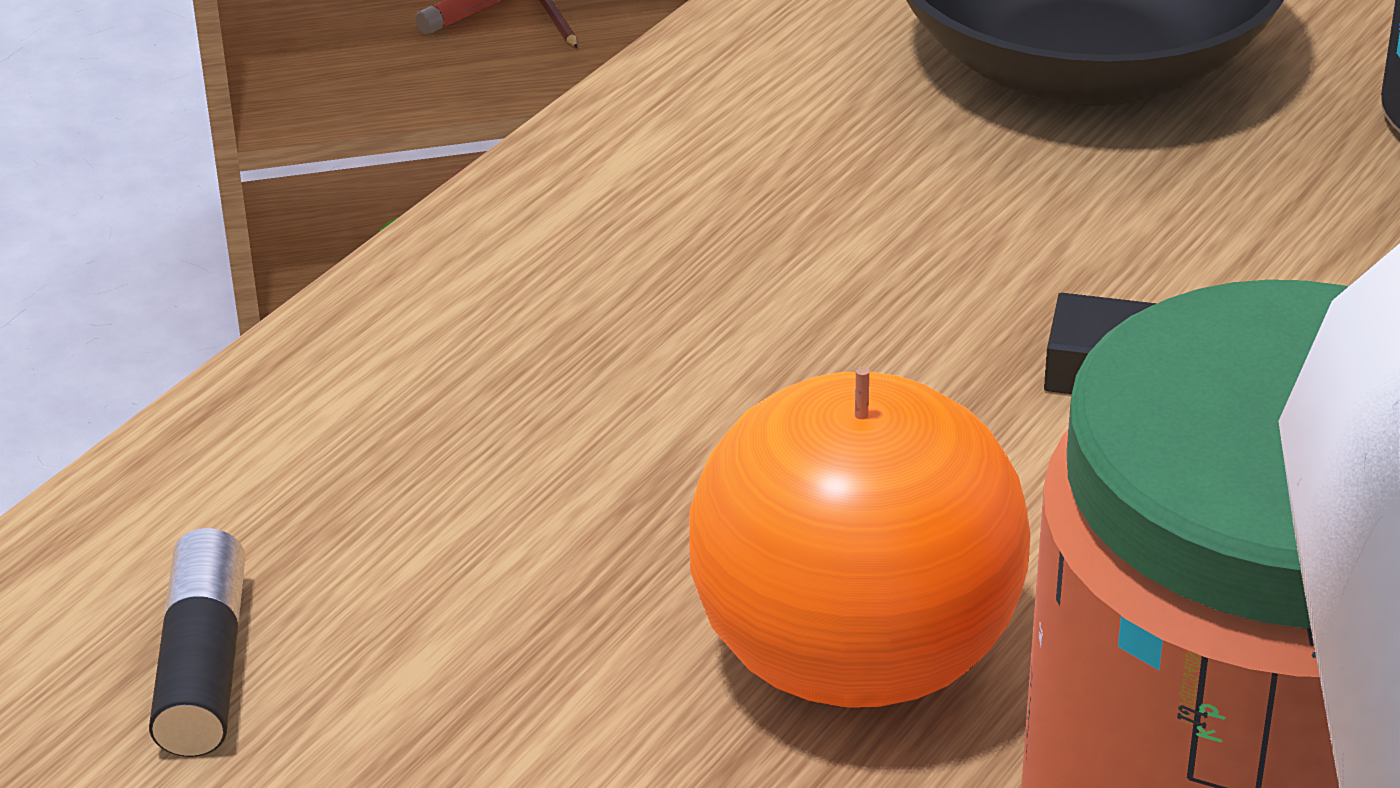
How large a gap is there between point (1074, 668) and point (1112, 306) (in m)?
0.178

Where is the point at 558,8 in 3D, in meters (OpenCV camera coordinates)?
(-0.107, -0.292, 2.172)

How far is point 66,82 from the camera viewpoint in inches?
97.45

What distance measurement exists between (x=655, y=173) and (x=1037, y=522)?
154mm

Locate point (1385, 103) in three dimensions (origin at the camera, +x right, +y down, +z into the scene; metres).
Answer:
(0.167, -0.071, 0.698)

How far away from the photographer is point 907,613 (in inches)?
20.02

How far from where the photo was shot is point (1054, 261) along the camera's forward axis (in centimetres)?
65.9

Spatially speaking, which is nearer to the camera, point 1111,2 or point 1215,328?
point 1215,328

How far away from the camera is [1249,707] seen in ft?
1.429

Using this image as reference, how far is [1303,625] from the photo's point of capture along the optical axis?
42.8 centimetres

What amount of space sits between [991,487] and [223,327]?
5.648 feet

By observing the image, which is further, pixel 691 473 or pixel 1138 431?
pixel 691 473

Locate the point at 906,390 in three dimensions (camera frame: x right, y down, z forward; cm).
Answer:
(3.8, -0.1, 52.8)

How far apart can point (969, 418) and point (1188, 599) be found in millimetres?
100

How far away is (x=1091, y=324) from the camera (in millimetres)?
618

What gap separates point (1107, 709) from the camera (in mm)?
454

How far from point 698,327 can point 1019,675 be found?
0.130 m

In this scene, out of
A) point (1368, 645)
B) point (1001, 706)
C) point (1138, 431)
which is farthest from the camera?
point (1001, 706)

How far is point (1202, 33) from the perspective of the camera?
727 millimetres

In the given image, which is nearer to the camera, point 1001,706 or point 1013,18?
point 1001,706

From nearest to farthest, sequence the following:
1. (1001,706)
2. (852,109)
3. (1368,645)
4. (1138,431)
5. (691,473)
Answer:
(1368,645) → (1138,431) → (1001,706) → (691,473) → (852,109)

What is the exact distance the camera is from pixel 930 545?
1.664 ft

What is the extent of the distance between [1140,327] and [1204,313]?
0.038 feet
